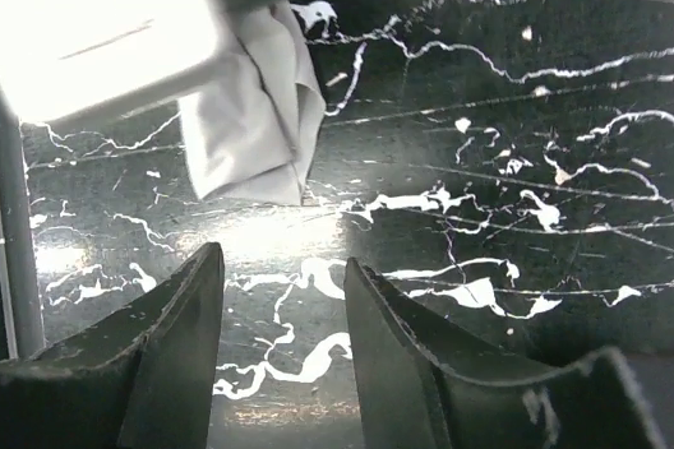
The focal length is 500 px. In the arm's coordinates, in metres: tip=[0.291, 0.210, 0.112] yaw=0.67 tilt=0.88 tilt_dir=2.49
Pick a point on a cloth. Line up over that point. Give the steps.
Cloth: at (249, 128)
Where the gripper would land: (342, 236)
Error right in the picture ≈ -0.038 m
Error up in the picture ≈ 0.052 m
Picture right, in the arm's axes = (cos(yaw), sin(yaw)) = (cos(0.67), sin(0.67)) = (0.784, 0.621)
Picture up, in the arm's axes = (-sin(yaw), cos(yaw)) = (-0.621, 0.784)
Move = error right * picture right + error up * picture up = -0.038 * (0.784, 0.621) + 0.052 * (-0.621, 0.784) = (-0.062, 0.017) m
New position = tip + move = (0.291, 0.210) + (-0.062, 0.017) = (0.229, 0.227) m
Length of the move = sqrt((-0.062)^2 + 0.017^2) = 0.064 m
Lined up before moving (within 0.02 m)? 0.064 >= 0.02, so no
